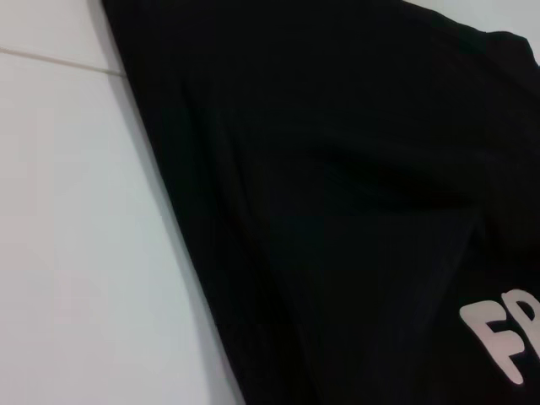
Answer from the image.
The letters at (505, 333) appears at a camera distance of 29 cm.
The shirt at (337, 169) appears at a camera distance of 31 cm.
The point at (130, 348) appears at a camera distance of 19 cm.
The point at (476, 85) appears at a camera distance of 48 cm.
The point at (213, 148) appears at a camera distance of 27 cm.
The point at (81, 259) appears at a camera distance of 21 cm.
